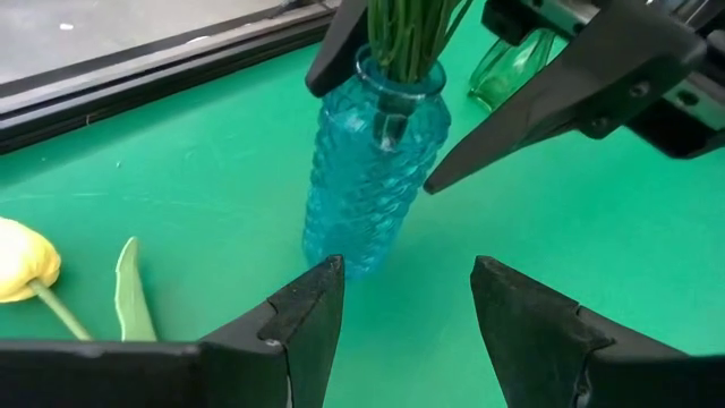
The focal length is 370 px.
Operator: Lateral offset, tool tip to the small green vase located at (510, 66)? Use mm. Return JSON. Use signs: + is right.
Robot: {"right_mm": 120}
Operator: What's the approach-axis offset to the small green vase located at (510, 66) from the fingertips? Use mm. Return JSON.
Robot: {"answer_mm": 260}
Operator: For the small green vase located at (510, 66), give the up-or-down offset from the gripper's boresight in the wrist image. Use mm. Return JSON. Count up as positive.
Robot: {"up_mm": 63}
